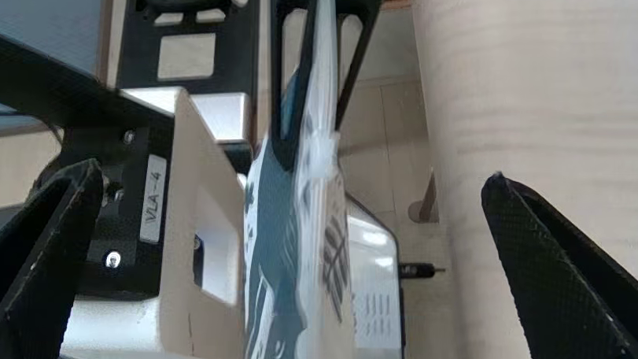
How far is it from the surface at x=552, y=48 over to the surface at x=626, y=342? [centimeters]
They're about 29 centimetres apart.

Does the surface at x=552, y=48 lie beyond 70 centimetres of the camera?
no

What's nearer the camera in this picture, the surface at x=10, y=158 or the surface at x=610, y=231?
the surface at x=610, y=231

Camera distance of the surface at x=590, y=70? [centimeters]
I'd estimate 32 centimetres.

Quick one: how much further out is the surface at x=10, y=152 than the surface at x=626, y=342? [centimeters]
About 143 centimetres.

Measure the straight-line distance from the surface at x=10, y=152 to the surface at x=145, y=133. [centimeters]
approx 156 centimetres

